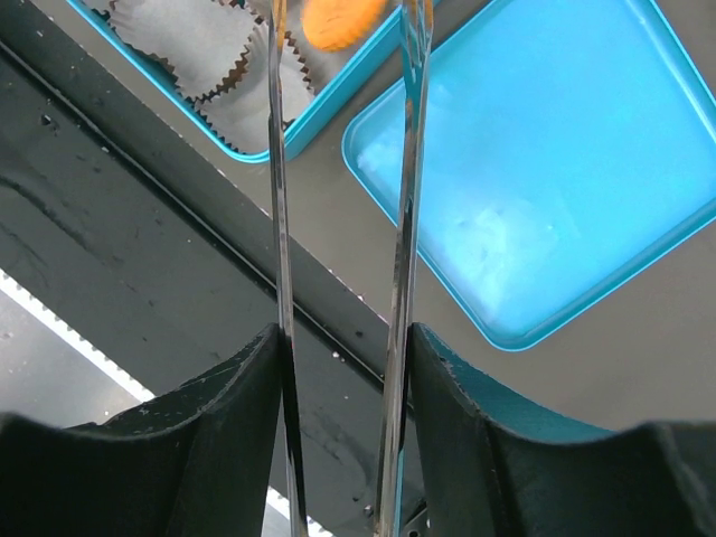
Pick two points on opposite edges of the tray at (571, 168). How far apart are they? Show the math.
True size ≈ 18.8 cm
Edge pixels: (465, 25), (637, 272)
Size in pixels = √((637 − 465)² + (272 − 25)²) = 301 px
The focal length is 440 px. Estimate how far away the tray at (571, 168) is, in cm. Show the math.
Depth = focal length × true size ÷ size in pixels = 440 × 18.8 ÷ 301 = 27.5 cm
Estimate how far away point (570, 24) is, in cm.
25.0
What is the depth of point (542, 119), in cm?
26.3
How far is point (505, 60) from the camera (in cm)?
25.7
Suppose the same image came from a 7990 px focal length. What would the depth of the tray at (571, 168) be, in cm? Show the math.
Depth = focal length × true size ÷ size in pixels = 7990 × 18.8 ÷ 301 = 499.0 cm
